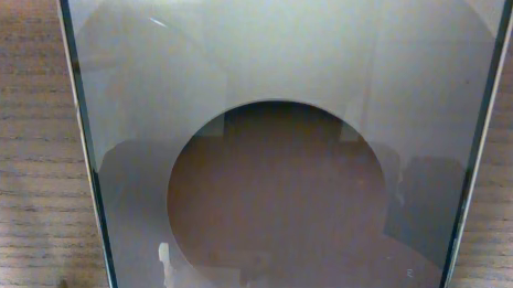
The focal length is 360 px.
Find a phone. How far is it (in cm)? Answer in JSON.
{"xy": [285, 112], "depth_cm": 7.2}
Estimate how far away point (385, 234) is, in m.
0.082
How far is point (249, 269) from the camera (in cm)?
8.6
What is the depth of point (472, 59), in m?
0.069
